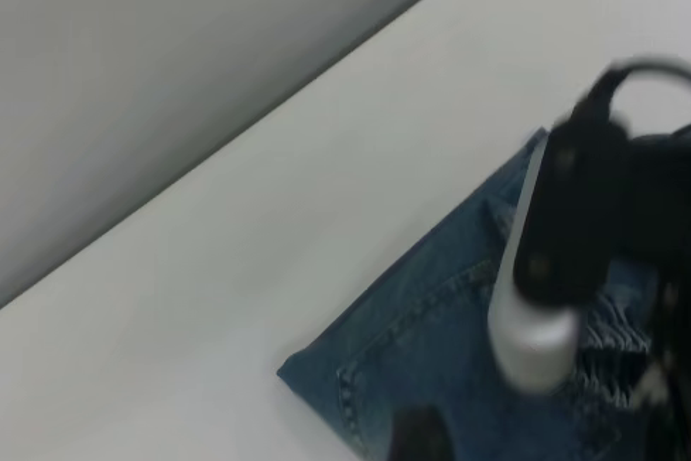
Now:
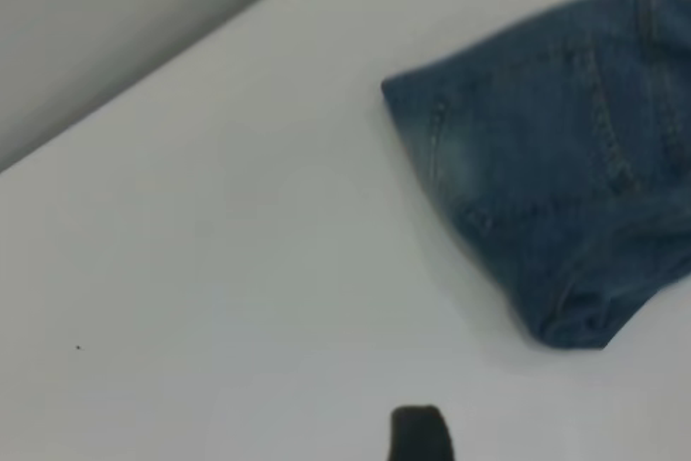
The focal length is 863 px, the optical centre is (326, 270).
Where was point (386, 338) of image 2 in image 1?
out of view
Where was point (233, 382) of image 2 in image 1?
out of view
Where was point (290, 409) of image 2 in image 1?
out of view
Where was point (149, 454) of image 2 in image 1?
out of view
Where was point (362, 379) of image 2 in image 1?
out of view
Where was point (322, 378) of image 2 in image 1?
out of view
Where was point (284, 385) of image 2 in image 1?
out of view
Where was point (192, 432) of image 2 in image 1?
out of view
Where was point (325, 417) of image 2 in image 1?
out of view
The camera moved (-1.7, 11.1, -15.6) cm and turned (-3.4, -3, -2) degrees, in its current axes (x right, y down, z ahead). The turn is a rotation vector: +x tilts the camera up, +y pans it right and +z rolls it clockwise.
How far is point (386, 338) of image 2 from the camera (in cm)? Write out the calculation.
In image 1: out of view, so can't triangulate
Estimated depth ≈ 51.8 cm
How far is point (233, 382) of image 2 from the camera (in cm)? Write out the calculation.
In image 1: out of view, so can't triangulate
Estimated depth ≈ 52.4 cm
